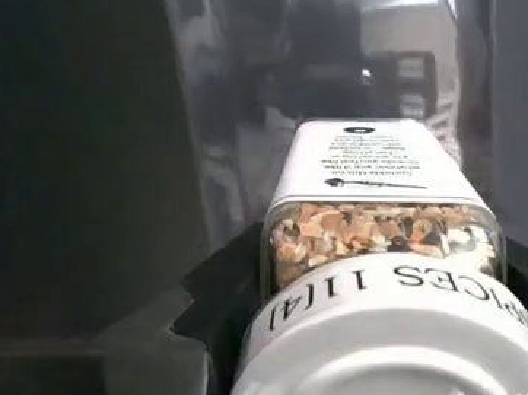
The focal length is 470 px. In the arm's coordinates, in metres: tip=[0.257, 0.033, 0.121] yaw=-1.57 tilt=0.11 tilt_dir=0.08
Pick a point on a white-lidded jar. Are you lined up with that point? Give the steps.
White-lidded jar: pixel (384, 280)
Where the gripper would land: (368, 241)
Error right in the image ~ -0.002 m
Error up in the image ~ 0.013 m (measured parallel to the ground, though from here the point appears below the landing spot)
Image right, in the arm's axes = (cos(yaw), sin(yaw)) = (cos(-1.57), sin(-1.57)) = (0.001, -1.000)
Image up, in the arm's axes = (-sin(yaw), cos(yaw)) = (1.000, 0.001)
Move = error right * image right + error up * image up = -0.002 * (0.001, -1.000) + 0.013 * (1.000, 0.001) = (0.013, 0.002) m
Goal = tip + move = (0.257, 0.033) + (0.013, 0.002) = (0.270, 0.035) m
Distance to move = sqrt(0.013**2 + 0.002**2) = 0.013 m
Lined up (within 0.02 m)? 0.013 < 0.02, so yes
